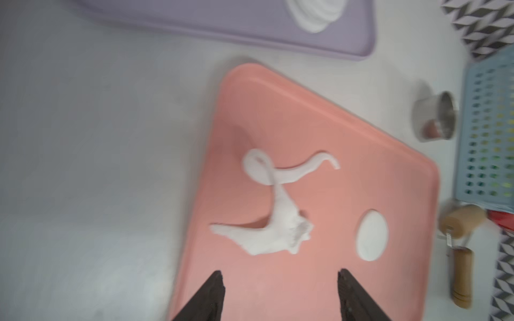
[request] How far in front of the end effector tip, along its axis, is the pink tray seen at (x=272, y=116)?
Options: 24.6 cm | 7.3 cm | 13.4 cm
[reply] 13.4 cm
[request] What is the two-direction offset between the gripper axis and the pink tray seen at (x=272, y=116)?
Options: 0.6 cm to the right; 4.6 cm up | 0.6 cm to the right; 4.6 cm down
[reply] 0.6 cm to the right; 4.6 cm up
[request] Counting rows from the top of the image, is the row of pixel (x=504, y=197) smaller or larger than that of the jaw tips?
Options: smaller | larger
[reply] smaller
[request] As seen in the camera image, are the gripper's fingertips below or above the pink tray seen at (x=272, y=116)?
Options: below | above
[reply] below
